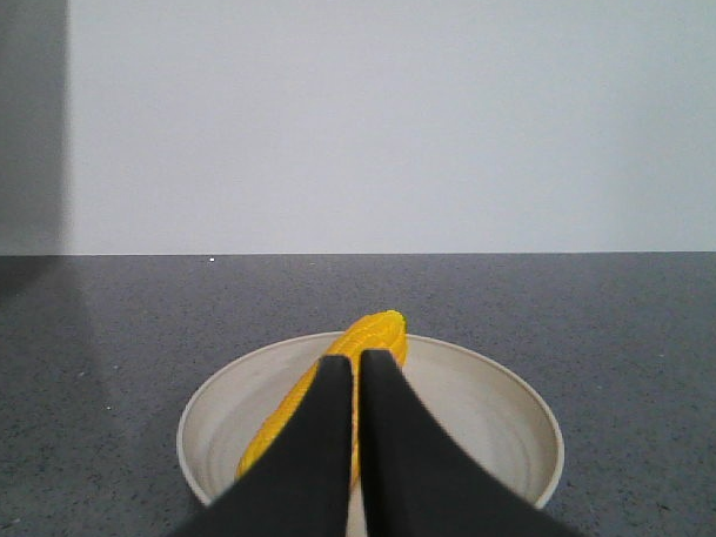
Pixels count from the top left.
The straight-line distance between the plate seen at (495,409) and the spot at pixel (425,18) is 395 millimetres.
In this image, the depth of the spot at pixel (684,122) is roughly 622 millimetres.
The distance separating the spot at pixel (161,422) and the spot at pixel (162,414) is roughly 9 millimetres.
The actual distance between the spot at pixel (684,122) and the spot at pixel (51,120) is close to 664 millimetres.
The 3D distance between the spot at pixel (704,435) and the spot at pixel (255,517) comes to 393 millimetres.
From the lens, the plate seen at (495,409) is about 363 millimetres away.
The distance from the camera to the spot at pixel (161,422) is 369 millimetres.
